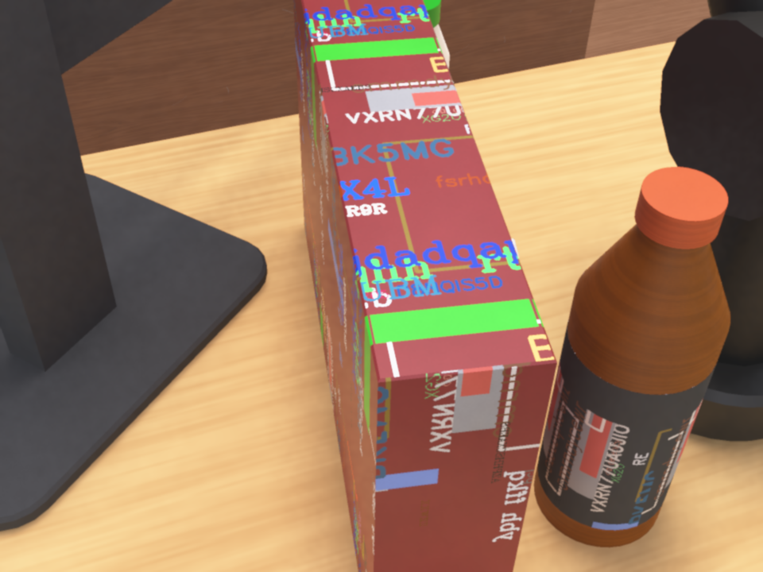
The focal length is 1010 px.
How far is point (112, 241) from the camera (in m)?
0.593
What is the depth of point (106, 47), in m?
0.966
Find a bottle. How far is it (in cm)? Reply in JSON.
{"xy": [635, 365], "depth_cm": 37.8}
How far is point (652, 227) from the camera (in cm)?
35.5
